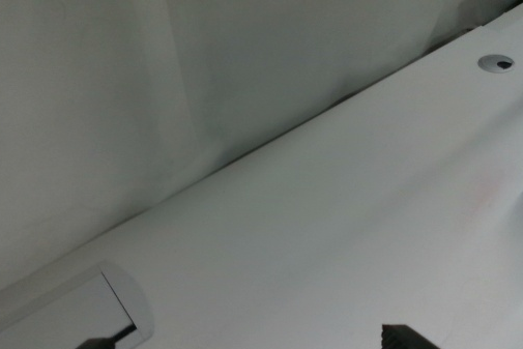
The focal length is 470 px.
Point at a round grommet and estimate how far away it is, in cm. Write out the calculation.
Location: (495, 62)
Edge pixels: (478, 64), (514, 64)
Size in the image = 514 - 478 = 36 px
Actual size ≈ 5.0 cm
Depth = focal length × actual size / size in the image = 470 × 5.0 / 36 = 65.3 cm
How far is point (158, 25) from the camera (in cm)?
43.8
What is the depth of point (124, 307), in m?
0.483
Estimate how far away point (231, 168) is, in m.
0.594
